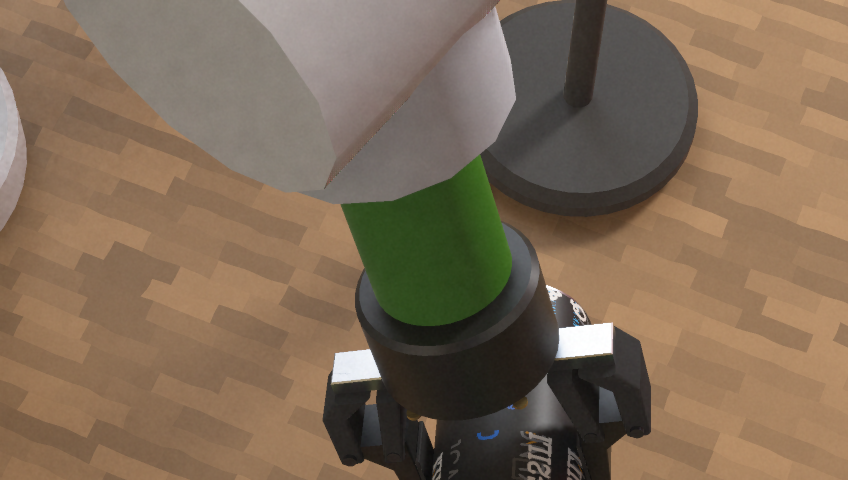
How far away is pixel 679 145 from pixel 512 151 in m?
0.075

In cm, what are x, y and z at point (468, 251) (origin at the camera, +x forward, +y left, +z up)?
(66.5, -1.3, -0.3)

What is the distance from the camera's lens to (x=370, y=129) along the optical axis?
58.0cm

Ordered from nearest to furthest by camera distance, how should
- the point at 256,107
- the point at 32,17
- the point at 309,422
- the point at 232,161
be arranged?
the point at 256,107 < the point at 232,161 < the point at 309,422 < the point at 32,17

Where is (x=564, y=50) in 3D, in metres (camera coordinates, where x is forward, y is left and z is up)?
(1.035, -0.064, 0.087)

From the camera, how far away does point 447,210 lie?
65.1 cm

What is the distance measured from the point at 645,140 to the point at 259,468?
8.97 inches

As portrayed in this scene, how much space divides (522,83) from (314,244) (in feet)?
0.395

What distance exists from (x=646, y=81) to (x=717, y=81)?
1.63 inches

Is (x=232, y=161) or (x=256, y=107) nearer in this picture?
(x=256, y=107)

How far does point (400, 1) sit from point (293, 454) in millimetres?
432

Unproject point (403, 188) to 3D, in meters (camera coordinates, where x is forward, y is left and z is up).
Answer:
(0.618, 0.006, 0.014)

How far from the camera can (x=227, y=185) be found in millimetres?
1020

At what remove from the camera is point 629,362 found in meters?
0.718

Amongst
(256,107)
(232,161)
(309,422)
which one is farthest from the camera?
(309,422)

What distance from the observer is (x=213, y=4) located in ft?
1.791

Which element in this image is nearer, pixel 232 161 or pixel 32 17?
pixel 232 161

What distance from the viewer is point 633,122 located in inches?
40.07

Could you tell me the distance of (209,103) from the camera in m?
0.594

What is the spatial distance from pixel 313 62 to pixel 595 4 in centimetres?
42.9

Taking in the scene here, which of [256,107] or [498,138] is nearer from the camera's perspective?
[256,107]

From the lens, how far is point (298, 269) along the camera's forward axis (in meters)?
1.001

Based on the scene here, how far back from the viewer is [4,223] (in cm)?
100.3
